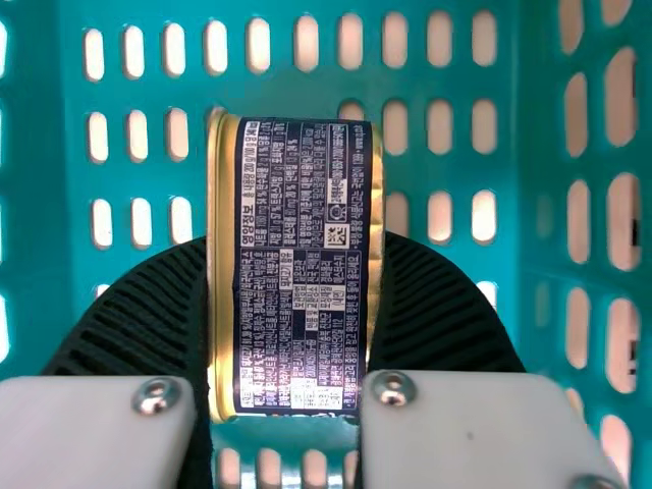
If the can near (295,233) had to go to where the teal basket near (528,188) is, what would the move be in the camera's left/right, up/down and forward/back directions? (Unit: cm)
Right by 8.8 cm, then up by 1.8 cm, then forward by 4.9 cm.
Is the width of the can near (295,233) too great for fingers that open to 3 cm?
Yep.
